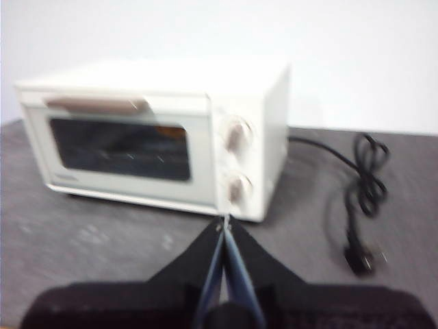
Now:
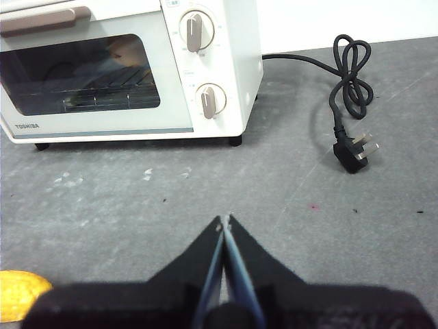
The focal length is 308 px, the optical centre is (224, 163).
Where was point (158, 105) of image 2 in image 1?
[188, 181]
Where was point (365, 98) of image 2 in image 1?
[379, 197]
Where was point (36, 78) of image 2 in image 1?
[85, 141]
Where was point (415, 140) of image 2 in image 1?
[421, 252]
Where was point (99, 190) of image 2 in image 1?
[122, 252]
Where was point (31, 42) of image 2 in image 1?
[88, 114]
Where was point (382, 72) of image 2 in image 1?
[398, 169]
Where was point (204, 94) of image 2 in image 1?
[232, 184]
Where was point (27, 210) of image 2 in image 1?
[54, 263]
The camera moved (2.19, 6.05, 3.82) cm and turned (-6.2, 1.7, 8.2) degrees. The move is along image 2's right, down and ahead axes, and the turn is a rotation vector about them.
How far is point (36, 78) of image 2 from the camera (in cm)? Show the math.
Same point in image 1: (85, 141)
Lens distortion: small
With the camera's turn undone = (85, 141) rotated by (6.2, -1.7, -8.2) degrees = (68, 128)
Disparity in y = 128 - 78 = 50 px
Pixels from centre = 128 - 163 = -35 px
Depth = (focal length * move down - pixels from centre * move ahead) / disparity = (308 * 6.05 - (-35) * 3.82) / 50 = (1863.4 - (-133.7)) / 50 = 1997.1 / 50 = 39.9 cm
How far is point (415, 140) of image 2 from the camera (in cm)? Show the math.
Same point in image 1: (421, 252)
Lens distortion: small
With the camera's turn undone = (421, 252) rotated by (6.2, -1.7, -8.2) degrees = (413, 189)
Disparity in y = 189 - 140 = 49 px
Pixels from centre = 189 - 163 = 26 px
Depth = (focal length * move down - pixels from centre * move ahead) / disparity = (308 * 6.05 - 26 * 3.82) / 49 = (1863.4 - 99.32) / 49 = 1764.08 / 49 = 36.0 cm
